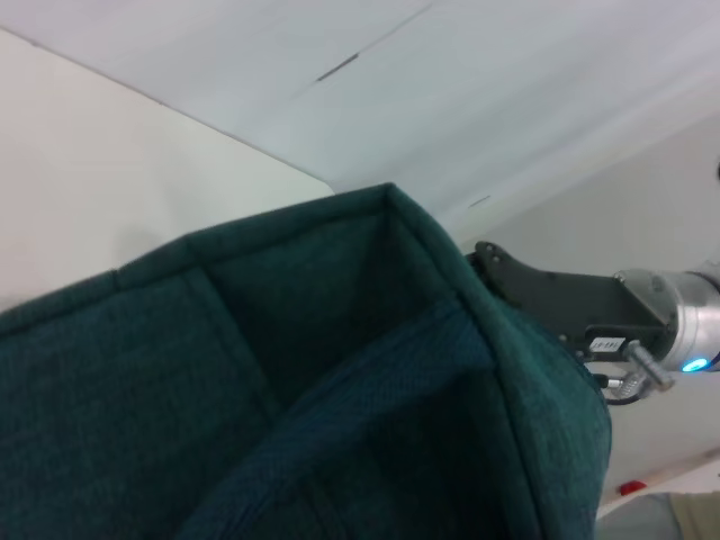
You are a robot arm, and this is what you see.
From the viewpoint of this photo, the spot at pixel [713, 72] is 108 cm away.
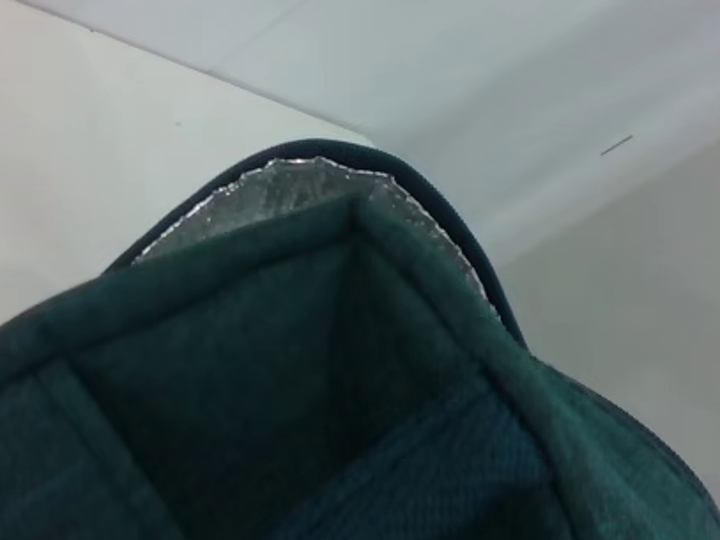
From the viewpoint of this photo, the spot at pixel [496, 112] is 94 cm away.
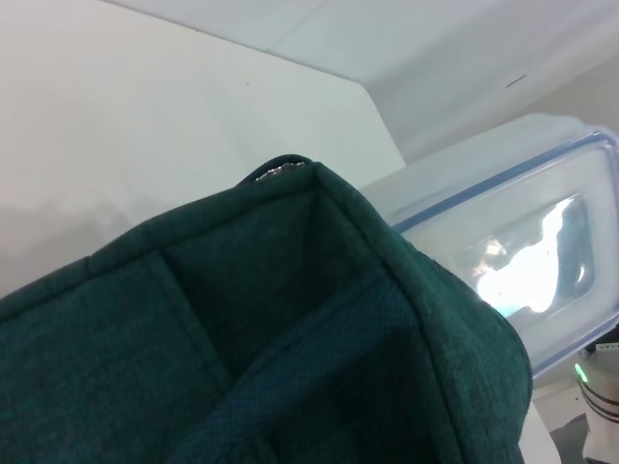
From the viewpoint of this photo, the spot at pixel [427, 14] is 72 cm away.
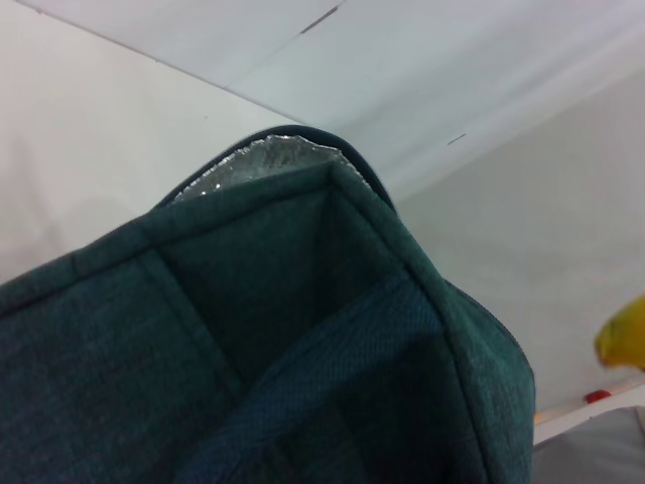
From the viewpoint of this photo, the spot at pixel [466, 82] is 92 cm away.
